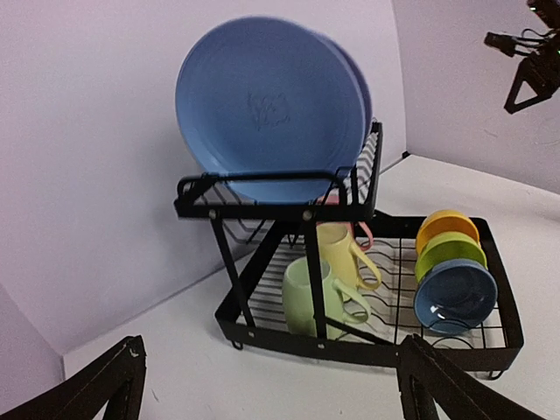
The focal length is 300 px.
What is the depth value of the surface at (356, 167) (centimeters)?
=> Looks like 28 centimeters.
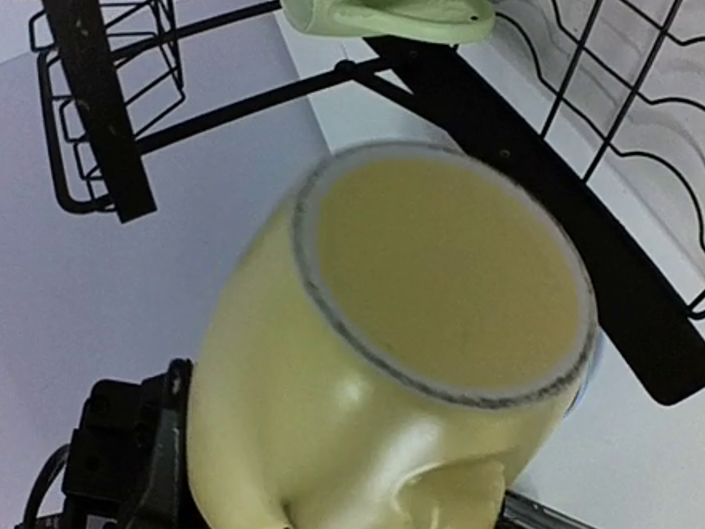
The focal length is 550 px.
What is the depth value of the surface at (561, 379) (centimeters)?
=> Looks like 8 centimeters.
